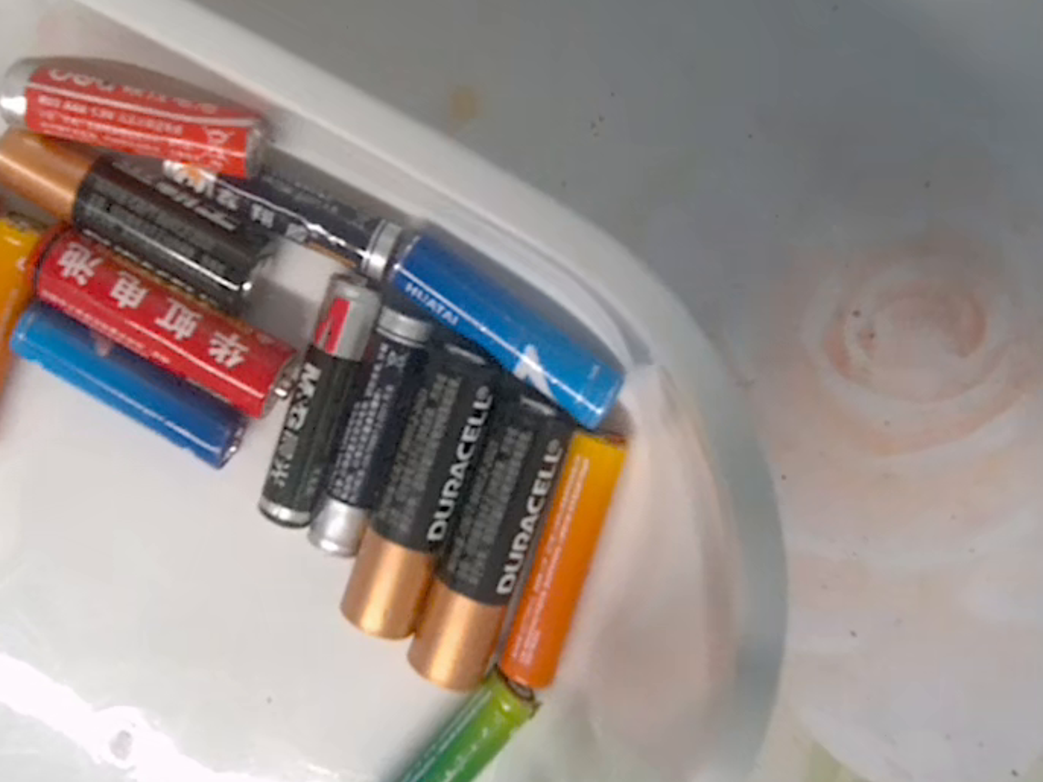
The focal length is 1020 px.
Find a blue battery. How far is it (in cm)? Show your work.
Position in the image: (52, 340)
Endpoints: (17, 321), (239, 445)
Apparent size = sqrt((239 - 17)^2 + (445 - 321)^2) = 254 px
Actual size: about 4.5 cm
Depth = focal length * actual size / apparent size = 1020 * 4.5 / 254 = 18.1 cm
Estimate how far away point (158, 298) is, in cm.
17.8
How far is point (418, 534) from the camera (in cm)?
17.8
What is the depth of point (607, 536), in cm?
18.3
